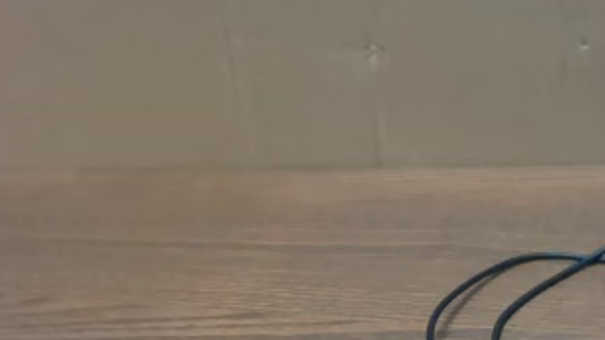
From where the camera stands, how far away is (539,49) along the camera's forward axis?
1.849ft

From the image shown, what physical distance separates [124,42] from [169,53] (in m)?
0.055

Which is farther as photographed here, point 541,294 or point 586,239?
point 586,239

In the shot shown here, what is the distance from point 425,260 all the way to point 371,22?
9.73 inches

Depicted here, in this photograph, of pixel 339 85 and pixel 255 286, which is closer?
pixel 255 286

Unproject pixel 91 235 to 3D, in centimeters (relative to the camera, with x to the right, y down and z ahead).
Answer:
(-20.0, 6.3, 61.5)

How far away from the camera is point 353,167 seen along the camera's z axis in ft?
2.195

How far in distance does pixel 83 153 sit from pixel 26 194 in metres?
0.081

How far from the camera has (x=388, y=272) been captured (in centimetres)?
47.3

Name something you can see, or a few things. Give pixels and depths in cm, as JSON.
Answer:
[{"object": "brown cardboard wall", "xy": [343, 0], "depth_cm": 60.9}]

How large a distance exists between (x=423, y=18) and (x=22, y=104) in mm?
495

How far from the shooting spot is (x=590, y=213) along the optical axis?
501 mm

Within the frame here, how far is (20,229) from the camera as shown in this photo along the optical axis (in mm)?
651

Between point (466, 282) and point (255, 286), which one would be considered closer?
point (466, 282)

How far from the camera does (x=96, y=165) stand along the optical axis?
2.573 feet

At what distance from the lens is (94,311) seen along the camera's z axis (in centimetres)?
48.7

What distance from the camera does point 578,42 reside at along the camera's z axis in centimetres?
55.0

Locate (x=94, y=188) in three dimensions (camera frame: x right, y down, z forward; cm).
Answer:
(-23.3, 2.2, 73.0)
